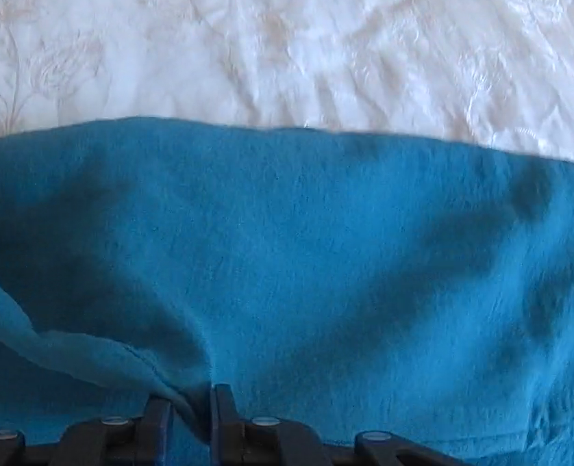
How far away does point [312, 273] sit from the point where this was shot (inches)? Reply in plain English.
Point [312, 273] sits 11.2 in from the camera.
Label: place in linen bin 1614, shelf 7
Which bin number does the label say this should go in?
Bin 1614
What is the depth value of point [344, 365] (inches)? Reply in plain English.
The distance from the camera to point [344, 365] is 10.6 in.
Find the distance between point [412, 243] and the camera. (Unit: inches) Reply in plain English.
Point [412, 243] lies at roughly 12.1 in from the camera.
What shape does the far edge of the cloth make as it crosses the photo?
A gently wavy line
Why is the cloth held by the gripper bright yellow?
It isn't yellow; the cloth in the gripper is blue-teal.
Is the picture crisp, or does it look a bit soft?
It looks a bit soft, with the fine fabric texture only partly clear.
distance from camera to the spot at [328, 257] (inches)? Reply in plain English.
Measured from the camera, the spot at [328, 257] is 11.4 in away.
